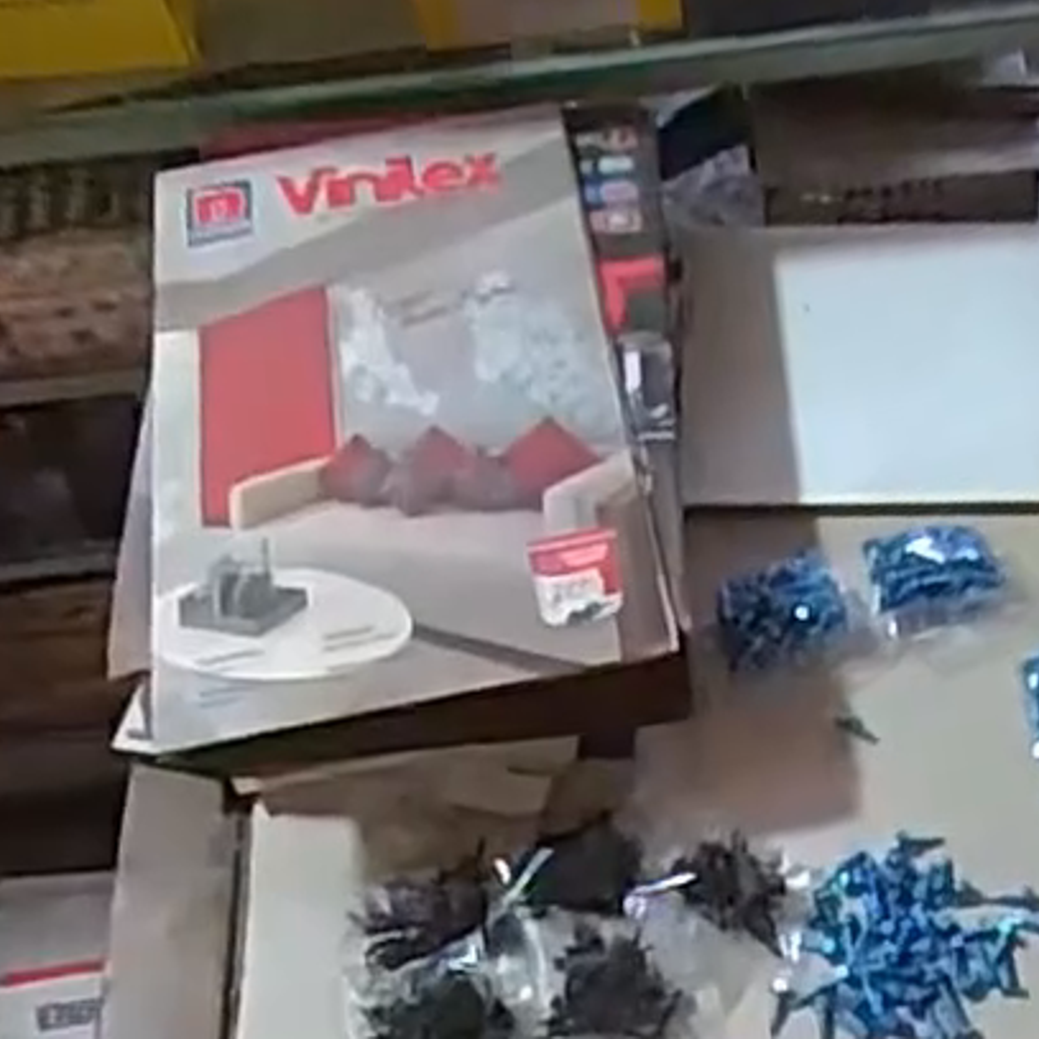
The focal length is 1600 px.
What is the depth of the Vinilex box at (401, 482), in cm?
74.5
